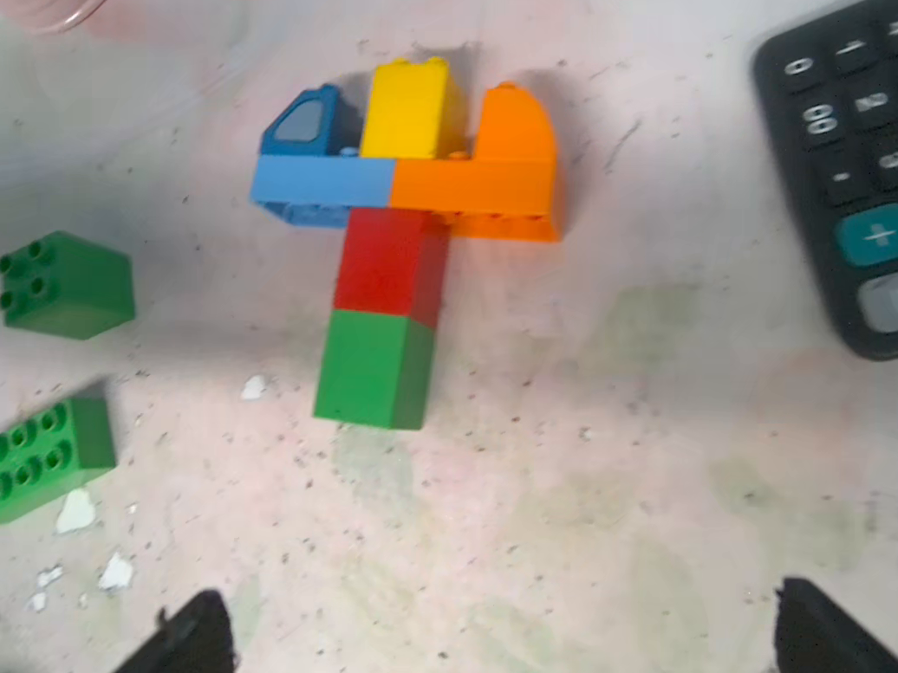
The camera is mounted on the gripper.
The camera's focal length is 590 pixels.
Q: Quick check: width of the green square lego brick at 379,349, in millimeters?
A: 42 mm.
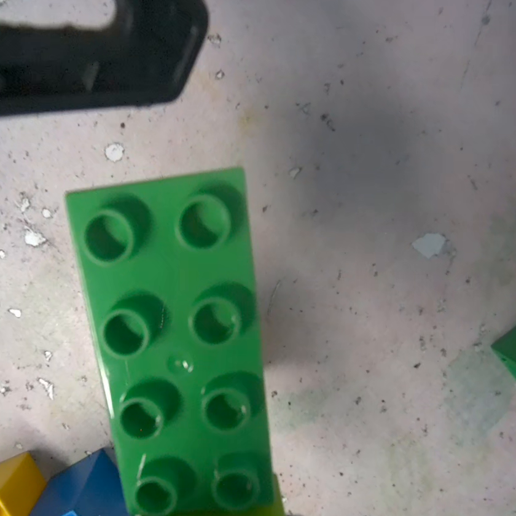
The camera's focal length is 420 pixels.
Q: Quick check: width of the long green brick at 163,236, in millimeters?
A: 31 mm.
